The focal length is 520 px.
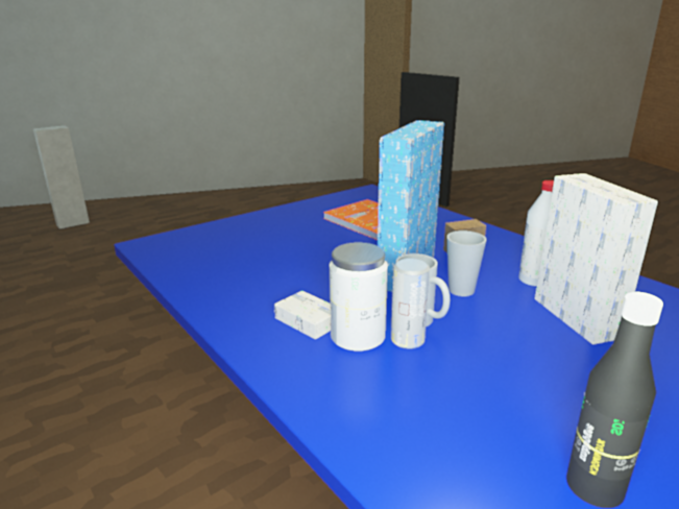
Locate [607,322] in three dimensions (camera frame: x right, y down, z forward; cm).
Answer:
(41.7, 10.6, 80.1)

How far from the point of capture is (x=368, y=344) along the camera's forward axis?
79.4 centimetres

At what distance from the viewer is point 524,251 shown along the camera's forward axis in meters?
0.996

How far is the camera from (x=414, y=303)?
2.519ft

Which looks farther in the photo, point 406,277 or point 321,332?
point 321,332

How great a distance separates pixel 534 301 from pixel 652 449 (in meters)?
0.357

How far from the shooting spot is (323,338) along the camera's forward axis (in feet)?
2.740

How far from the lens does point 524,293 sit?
0.967 m

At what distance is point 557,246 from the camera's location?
867 millimetres

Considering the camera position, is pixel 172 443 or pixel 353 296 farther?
pixel 172 443

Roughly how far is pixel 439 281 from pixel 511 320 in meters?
0.164

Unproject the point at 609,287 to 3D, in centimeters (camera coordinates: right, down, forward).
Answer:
(40.6, 4.9, 77.2)

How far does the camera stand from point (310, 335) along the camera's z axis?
83.9cm

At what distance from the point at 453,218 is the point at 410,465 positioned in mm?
849

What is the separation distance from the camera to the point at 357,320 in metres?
0.773

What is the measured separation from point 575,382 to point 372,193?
3.038 ft

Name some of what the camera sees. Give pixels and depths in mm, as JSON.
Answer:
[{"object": "cup", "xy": [464, 261], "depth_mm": 924}, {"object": "box", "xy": [305, 314], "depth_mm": 850}]

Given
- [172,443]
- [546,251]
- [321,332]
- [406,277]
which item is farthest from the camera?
[172,443]
